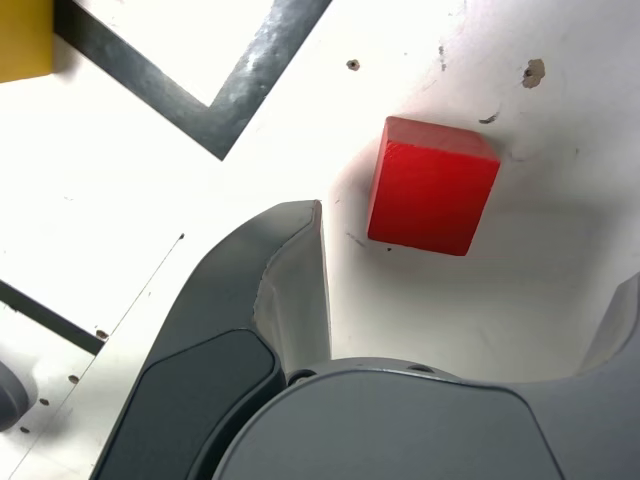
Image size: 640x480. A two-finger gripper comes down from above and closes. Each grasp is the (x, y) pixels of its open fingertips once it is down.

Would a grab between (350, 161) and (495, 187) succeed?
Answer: Yes

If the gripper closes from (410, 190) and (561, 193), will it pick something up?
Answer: No

